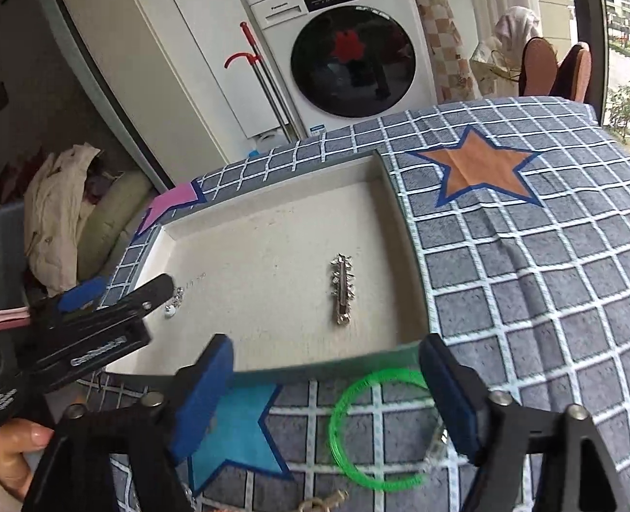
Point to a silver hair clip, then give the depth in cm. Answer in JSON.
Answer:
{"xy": [343, 291], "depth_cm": 22.0}

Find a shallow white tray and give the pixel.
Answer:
(382, 173)

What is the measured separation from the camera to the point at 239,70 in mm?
1026

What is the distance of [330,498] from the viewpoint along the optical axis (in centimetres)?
13.0

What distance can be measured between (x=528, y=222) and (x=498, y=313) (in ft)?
0.310

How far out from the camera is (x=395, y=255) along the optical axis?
0.231m

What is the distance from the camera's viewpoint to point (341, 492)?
5.20 inches

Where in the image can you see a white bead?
[173, 304]

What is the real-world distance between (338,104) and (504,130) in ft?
3.135

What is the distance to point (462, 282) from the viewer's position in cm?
19.5

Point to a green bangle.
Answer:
(357,434)

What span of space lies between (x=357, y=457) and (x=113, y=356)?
0.487ft

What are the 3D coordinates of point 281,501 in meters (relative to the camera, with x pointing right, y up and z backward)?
(-0.022, -0.153, -0.138)

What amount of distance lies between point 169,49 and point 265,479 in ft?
3.635

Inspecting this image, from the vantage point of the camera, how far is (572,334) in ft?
0.445

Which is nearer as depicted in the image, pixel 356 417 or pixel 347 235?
pixel 356 417

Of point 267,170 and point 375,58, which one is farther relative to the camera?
point 375,58

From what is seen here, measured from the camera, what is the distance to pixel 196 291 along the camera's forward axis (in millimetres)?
288

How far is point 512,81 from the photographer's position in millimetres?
606

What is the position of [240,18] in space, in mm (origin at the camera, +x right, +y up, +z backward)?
(-299, 920, -853)

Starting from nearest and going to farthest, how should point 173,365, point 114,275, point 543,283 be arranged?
point 543,283, point 173,365, point 114,275
